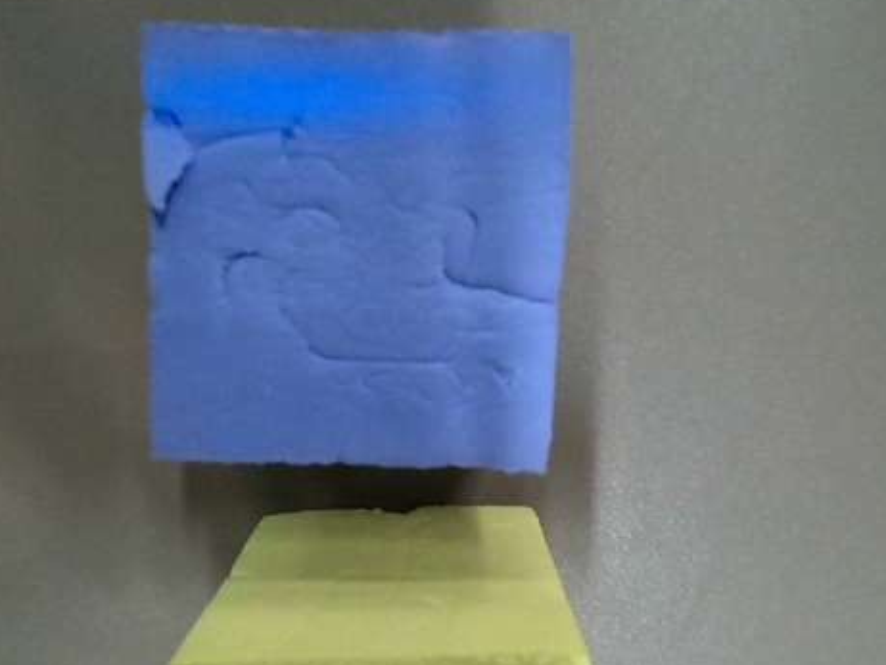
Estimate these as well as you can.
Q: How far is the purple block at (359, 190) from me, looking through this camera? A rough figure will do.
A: 0.10 metres
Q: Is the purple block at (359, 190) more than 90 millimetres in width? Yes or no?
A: no
